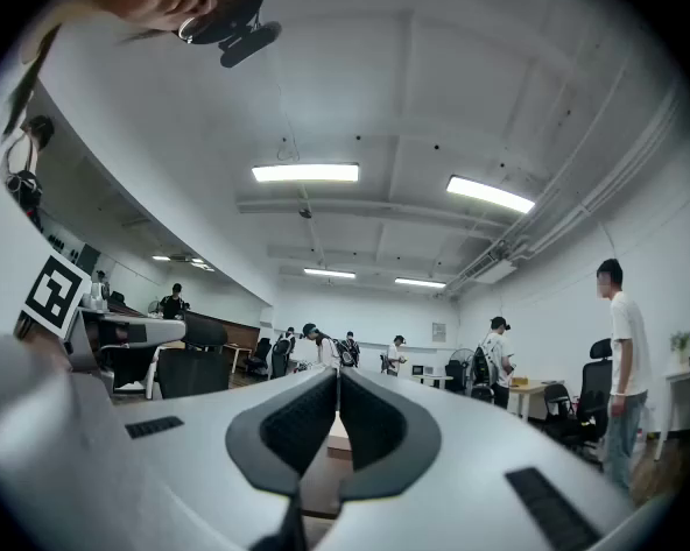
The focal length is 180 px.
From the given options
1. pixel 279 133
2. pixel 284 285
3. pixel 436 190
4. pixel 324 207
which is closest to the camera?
pixel 279 133

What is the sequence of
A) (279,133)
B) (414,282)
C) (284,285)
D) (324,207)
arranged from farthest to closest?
(284,285)
(414,282)
(324,207)
(279,133)

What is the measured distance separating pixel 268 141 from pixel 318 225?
74.49 inches

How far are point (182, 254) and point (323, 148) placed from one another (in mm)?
5821

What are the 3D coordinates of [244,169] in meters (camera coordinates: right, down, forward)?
(-1.731, -1.869, 2.556)

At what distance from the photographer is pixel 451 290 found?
181.55 inches

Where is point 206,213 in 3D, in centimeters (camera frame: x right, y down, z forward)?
(-230.9, -106.9, 241.7)

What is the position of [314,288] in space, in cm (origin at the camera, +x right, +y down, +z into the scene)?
(-98.5, 40.9, 554.3)

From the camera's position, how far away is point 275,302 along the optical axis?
5.366m

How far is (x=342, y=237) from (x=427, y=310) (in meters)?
3.421

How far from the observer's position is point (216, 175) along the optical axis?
7.926 ft

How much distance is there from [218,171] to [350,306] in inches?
182.53

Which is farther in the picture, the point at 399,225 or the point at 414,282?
the point at 414,282

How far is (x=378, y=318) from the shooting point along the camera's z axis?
200.44 inches

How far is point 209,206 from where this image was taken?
2.439m

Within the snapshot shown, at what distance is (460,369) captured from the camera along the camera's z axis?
151.14 inches

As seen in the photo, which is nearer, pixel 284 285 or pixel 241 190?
pixel 241 190

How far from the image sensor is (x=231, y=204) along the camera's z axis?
2963 mm

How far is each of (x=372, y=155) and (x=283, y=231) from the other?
259.1 cm

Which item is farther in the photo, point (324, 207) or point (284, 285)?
point (284, 285)

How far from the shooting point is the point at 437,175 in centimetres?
235.6

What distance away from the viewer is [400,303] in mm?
5215

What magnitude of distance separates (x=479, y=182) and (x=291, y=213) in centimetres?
318.6
